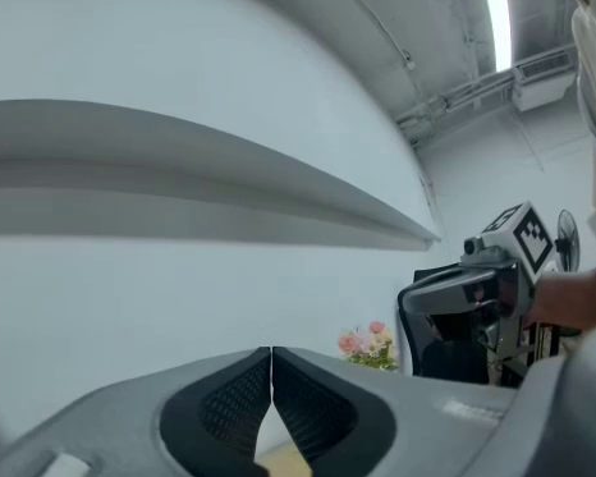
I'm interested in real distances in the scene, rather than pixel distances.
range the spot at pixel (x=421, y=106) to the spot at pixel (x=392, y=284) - 95.3 inches
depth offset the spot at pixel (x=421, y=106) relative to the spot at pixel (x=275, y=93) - 62.6 inches
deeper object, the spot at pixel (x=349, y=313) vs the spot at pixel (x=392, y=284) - the spot at pixel (x=392, y=284)
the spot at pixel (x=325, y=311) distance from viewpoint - 23.7 inches
